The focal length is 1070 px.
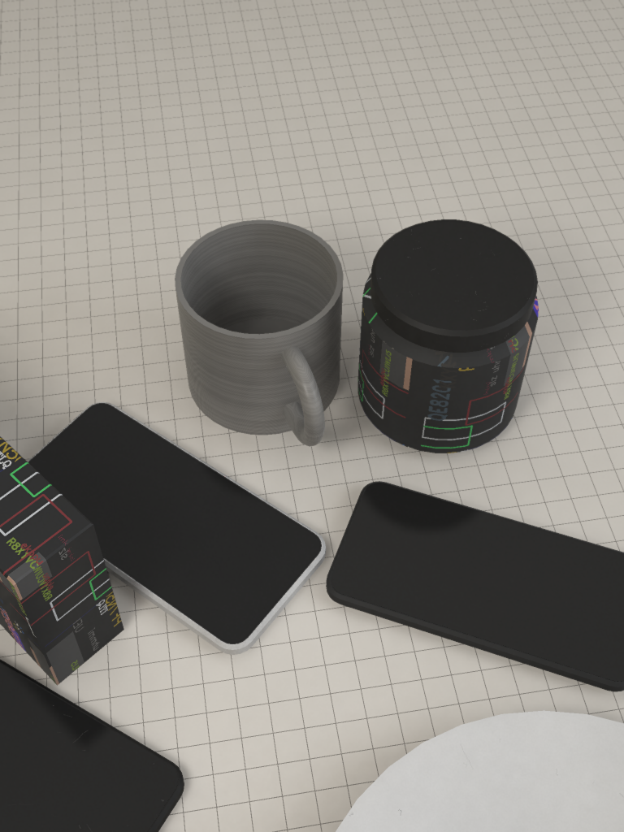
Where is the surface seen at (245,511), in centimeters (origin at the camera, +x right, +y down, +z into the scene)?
(-3.3, 4.7, 53.3)

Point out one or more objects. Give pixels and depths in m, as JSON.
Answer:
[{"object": "jar", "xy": [446, 335], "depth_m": 0.493}]

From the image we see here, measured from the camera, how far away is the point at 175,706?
0.479 metres

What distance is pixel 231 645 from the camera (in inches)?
19.23

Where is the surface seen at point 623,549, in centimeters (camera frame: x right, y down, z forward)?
(15.4, 6.6, 53.0)

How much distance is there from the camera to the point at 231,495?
53.9 centimetres

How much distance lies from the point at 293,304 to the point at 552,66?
1.052 ft

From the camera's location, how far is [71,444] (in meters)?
0.558

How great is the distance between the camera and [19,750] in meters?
0.458

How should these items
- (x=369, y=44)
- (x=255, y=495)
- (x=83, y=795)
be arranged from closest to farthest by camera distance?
1. (x=83, y=795)
2. (x=255, y=495)
3. (x=369, y=44)

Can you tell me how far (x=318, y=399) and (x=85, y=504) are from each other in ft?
0.425

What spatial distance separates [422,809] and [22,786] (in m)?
0.167

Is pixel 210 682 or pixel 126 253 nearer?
pixel 210 682

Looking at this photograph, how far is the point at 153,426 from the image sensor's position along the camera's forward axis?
1.891ft

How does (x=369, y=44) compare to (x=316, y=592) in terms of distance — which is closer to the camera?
(x=316, y=592)

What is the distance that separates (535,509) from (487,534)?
0.035m

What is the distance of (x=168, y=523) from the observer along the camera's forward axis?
0.529 m

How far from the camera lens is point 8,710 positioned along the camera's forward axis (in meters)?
0.469
